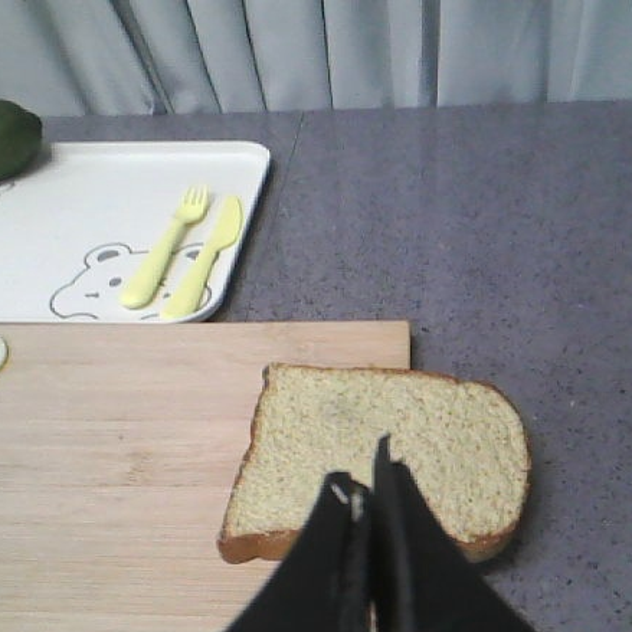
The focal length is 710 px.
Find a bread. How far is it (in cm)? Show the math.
Position in the image: (320, 423)
Opposite edges: (242, 463), (529, 463)
Apparent span = 529 - 242 = 287 px
Actual span ≈ 14.0 cm
Distance from the camera = focal length × actual span / apparent span = 710 × 14.0 / 287 = 34.6 cm
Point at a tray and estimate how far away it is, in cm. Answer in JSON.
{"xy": [41, 245], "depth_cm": 56.8}
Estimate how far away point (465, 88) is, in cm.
71.9
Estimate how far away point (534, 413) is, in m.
0.406
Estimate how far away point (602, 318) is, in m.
0.463
